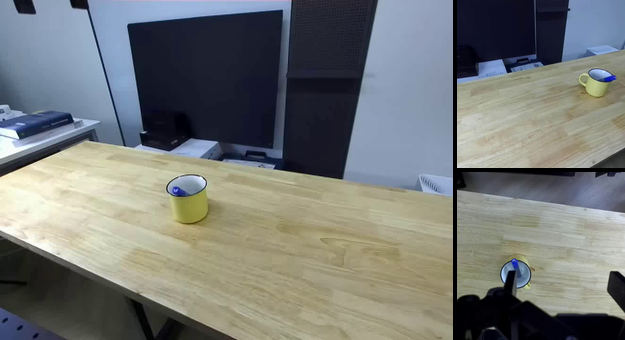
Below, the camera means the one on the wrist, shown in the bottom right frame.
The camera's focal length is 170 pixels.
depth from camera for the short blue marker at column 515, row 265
I'd estimate 50.2 cm.
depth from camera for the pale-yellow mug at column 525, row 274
I'd estimate 53.6 cm.
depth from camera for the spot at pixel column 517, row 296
I'd estimate 64.8 cm.
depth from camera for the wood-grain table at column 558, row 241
I'd estimate 59.9 cm.
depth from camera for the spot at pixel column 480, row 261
I'd estimate 59.5 cm.
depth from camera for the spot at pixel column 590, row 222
I'd estimate 58.8 cm.
